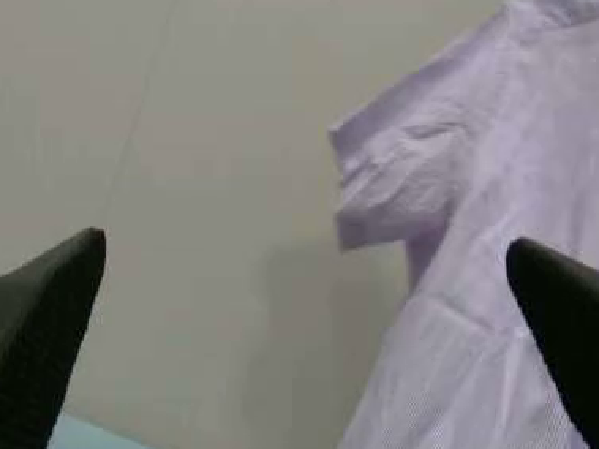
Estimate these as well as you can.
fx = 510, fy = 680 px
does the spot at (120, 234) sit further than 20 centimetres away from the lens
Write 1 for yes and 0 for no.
1
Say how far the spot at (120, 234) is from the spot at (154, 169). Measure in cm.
approximately 6.8 centimetres
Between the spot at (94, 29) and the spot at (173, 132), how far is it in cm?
approximately 11.8 centimetres
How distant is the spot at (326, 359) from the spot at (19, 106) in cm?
approximately 43.5 centimetres
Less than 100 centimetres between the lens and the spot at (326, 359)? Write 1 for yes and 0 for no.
1
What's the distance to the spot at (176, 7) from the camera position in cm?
approximately 58.6 centimetres
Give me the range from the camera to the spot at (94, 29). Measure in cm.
approximately 55.2 centimetres
